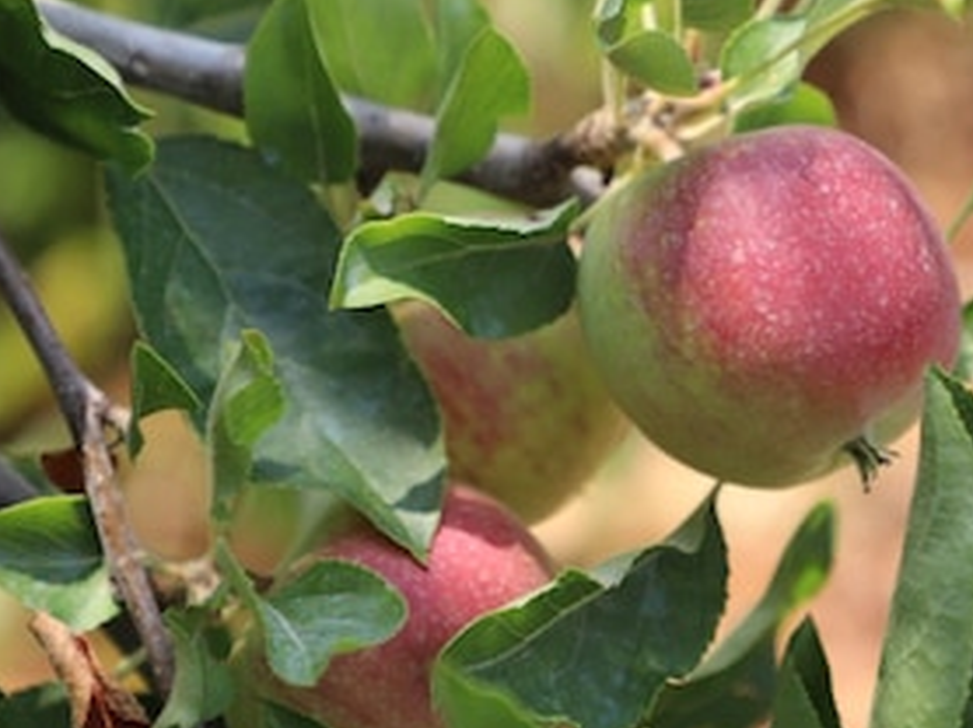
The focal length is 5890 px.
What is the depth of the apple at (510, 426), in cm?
90.2
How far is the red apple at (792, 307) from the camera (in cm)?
84.4
